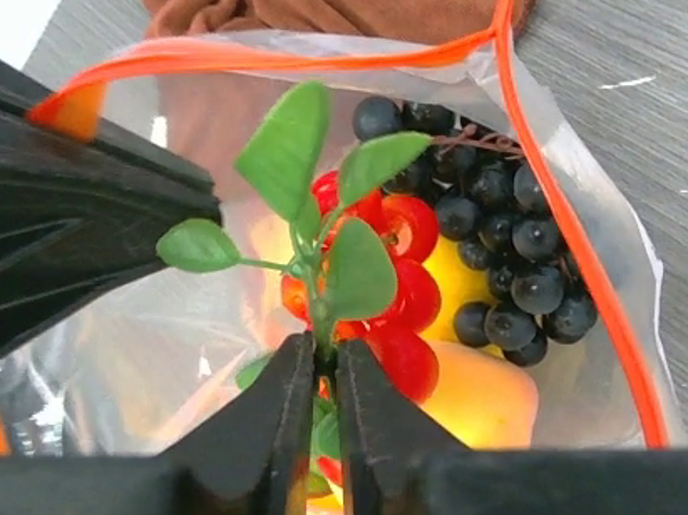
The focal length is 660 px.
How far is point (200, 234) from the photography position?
5.61 inches

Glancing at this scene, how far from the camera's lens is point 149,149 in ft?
0.471

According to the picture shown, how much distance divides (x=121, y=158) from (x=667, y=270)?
0.855ft

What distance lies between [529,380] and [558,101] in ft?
0.514

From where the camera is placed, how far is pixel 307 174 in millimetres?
134

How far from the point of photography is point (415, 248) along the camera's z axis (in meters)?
0.209

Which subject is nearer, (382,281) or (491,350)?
(382,281)

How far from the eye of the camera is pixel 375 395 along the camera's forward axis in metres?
0.106

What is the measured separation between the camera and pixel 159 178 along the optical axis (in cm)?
13.7

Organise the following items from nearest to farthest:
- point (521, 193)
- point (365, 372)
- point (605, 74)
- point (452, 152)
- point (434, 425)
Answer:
point (434, 425)
point (365, 372)
point (521, 193)
point (452, 152)
point (605, 74)

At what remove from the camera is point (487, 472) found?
0.114ft

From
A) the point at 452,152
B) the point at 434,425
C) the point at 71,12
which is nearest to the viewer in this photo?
the point at 434,425

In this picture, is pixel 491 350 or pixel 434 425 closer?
pixel 434 425

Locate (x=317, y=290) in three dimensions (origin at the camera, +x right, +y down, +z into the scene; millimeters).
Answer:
(-6, 7, 143)

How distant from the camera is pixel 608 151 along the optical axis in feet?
1.065

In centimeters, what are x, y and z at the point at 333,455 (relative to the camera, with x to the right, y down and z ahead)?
(-0.2, 4.3, 14.2)

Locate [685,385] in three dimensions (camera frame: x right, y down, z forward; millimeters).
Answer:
(153, 58, 294)

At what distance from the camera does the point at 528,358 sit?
251mm

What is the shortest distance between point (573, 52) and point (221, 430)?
1.021 feet

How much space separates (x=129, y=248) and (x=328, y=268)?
4.3 cm

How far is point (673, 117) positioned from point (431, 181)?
0.139 meters

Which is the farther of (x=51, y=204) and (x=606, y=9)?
(x=606, y=9)

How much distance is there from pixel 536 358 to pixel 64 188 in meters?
0.193
